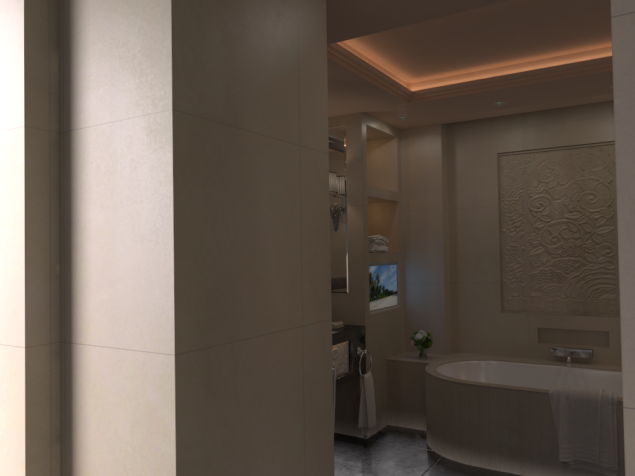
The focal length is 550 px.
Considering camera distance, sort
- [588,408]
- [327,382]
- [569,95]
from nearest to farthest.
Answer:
[327,382]
[588,408]
[569,95]

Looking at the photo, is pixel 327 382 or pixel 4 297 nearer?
pixel 4 297

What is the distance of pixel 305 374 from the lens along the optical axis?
75.7 inches

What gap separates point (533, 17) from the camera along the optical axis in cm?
291

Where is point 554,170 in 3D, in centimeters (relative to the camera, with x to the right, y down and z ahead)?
(188, -54, 438)

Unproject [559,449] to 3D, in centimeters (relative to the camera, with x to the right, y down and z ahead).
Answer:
(142, 124, 323)

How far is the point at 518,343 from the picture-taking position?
4477 mm

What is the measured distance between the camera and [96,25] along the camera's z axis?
159cm

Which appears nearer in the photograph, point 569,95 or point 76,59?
point 76,59

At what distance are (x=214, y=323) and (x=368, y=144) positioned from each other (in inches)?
145

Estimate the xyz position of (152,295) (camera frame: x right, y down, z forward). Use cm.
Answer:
(-43, 15, 145)

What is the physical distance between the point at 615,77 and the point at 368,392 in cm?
340

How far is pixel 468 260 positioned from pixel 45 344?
3729 mm

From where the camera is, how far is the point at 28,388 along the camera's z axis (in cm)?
157

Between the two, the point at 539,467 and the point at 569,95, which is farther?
the point at 569,95

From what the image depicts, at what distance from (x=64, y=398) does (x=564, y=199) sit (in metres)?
3.90

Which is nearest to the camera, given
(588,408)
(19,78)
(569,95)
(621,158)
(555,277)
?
(621,158)

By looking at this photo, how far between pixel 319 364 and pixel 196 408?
2.08 ft

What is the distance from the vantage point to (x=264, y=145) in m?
1.76

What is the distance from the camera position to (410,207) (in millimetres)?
4822

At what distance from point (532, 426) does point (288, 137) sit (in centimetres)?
260

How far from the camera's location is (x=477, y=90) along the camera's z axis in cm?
376

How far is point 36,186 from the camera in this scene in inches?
63.2
